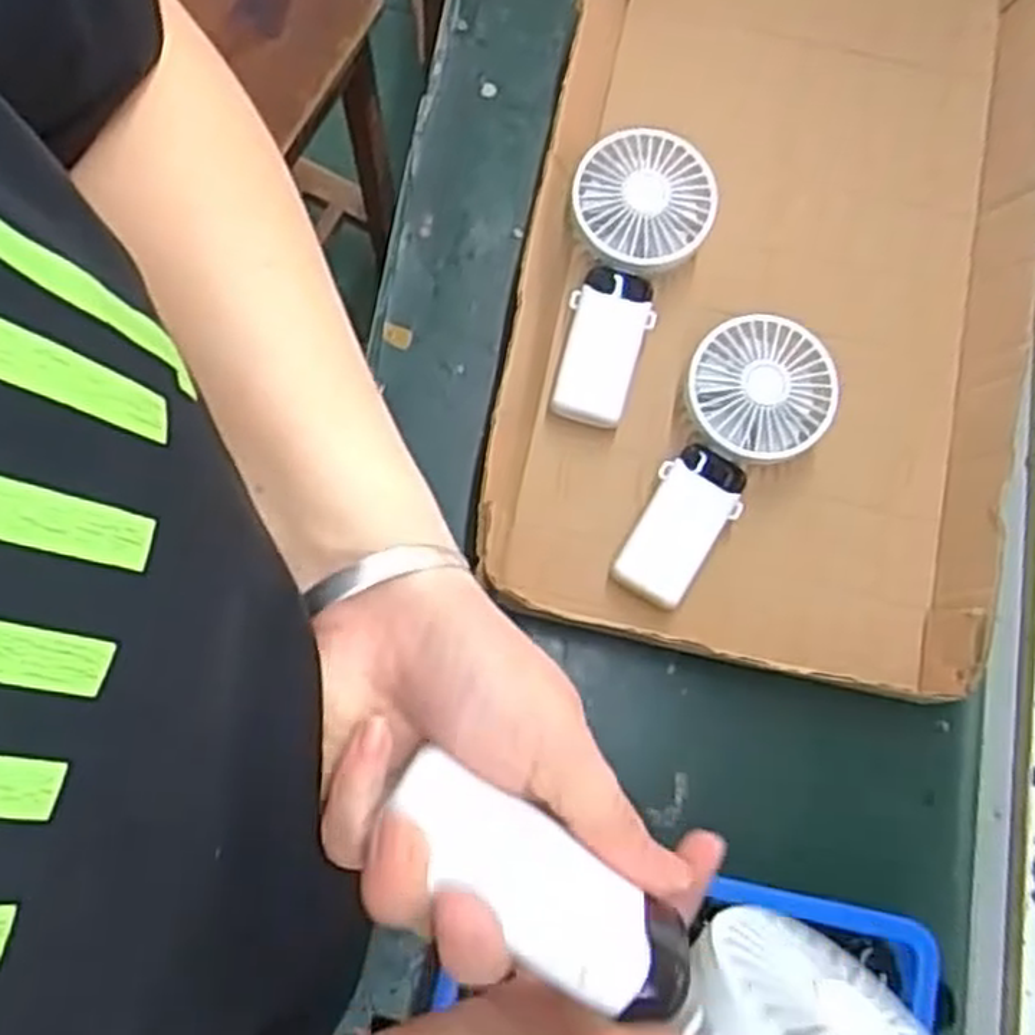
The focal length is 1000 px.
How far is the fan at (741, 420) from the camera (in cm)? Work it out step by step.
Endpoints: (796, 321), (654, 605)
Actual span ≈ 19.2 cm
Span in pixels = sqrt((796 - 654)^2 + (605 - 321)^2) = 318 px
Depth = focal length * actual span / span in pixels = 1000 * 19.2 / 318 = 60.4 cm
